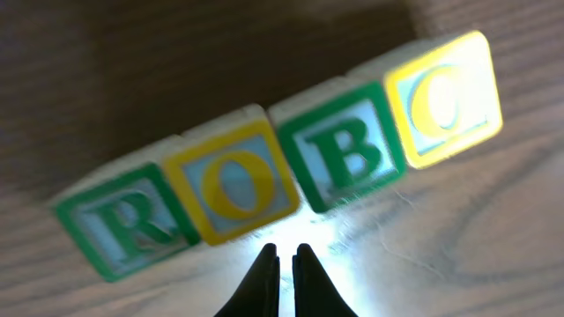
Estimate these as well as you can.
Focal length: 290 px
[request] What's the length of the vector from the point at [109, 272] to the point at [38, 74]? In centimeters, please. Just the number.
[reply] 6.6
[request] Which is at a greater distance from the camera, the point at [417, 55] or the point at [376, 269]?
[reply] point at [376, 269]
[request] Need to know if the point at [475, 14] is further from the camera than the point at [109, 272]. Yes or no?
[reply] yes
